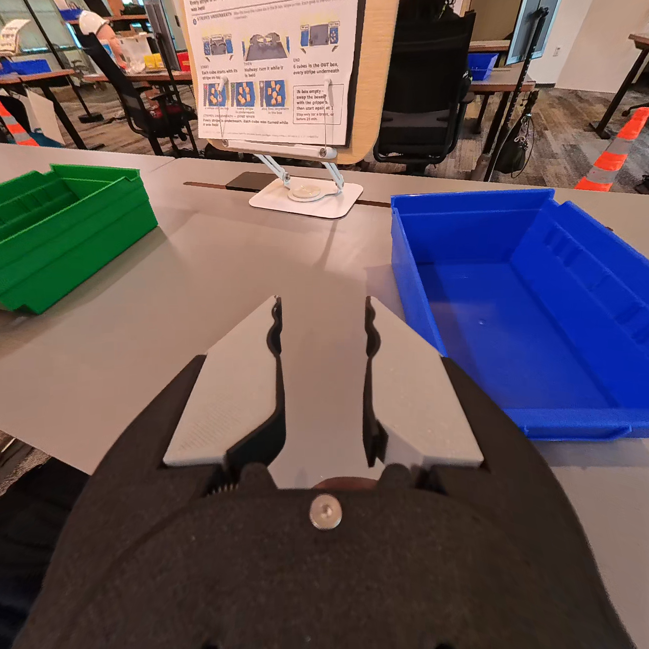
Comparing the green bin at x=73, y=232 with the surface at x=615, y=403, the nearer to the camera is the surface at x=615, y=403.
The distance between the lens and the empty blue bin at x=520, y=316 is 347 millimetres.
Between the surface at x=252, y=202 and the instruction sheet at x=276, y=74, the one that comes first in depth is the instruction sheet at x=276, y=74.
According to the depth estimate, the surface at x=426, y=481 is 64 millimetres from the camera.
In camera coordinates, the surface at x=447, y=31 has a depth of 1323 millimetres.
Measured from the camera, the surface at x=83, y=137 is 4050 millimetres away.
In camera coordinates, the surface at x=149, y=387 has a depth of 305 millimetres.
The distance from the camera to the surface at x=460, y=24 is 1293 millimetres.
